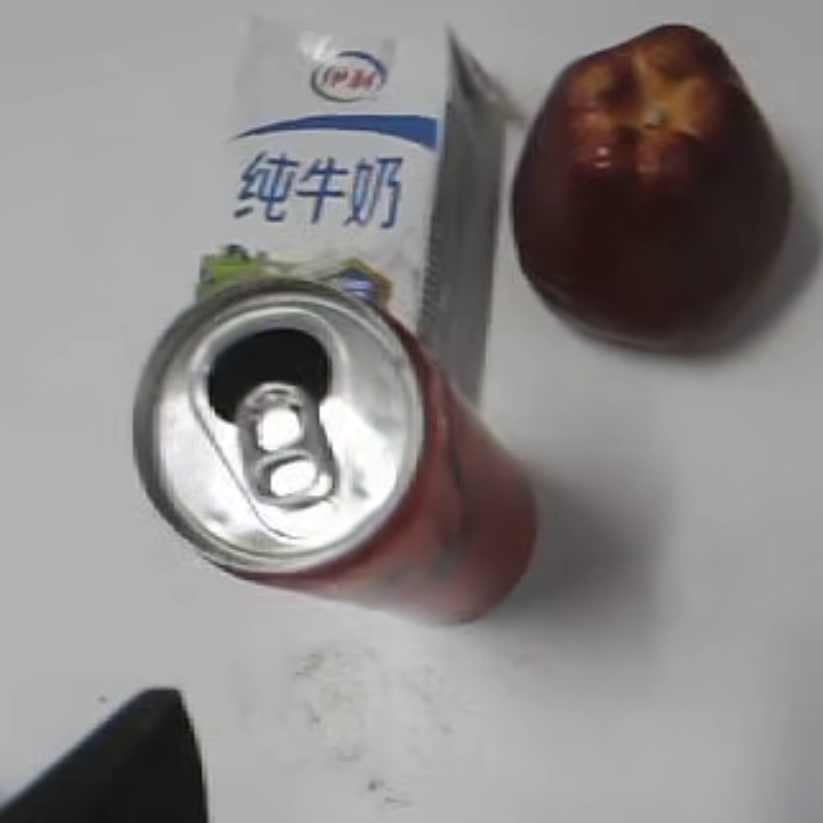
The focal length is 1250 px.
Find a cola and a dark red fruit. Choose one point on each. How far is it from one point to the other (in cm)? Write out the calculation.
Cola: pixel (351, 469), depth ~ 21.7 cm
Dark red fruit: pixel (650, 185), depth ~ 28.6 cm
Gap in the image plane ~ 8.9 cm
Depth gap = 28.6 - 21.7 = 6.9 cm
Distance = sqrt(gap in the image plane**2 + depth gap**2) = sqrt(8.9**2 + 6.9**2) = 11.3 cm
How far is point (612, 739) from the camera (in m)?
0.34
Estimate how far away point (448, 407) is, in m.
0.23
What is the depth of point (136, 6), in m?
0.39
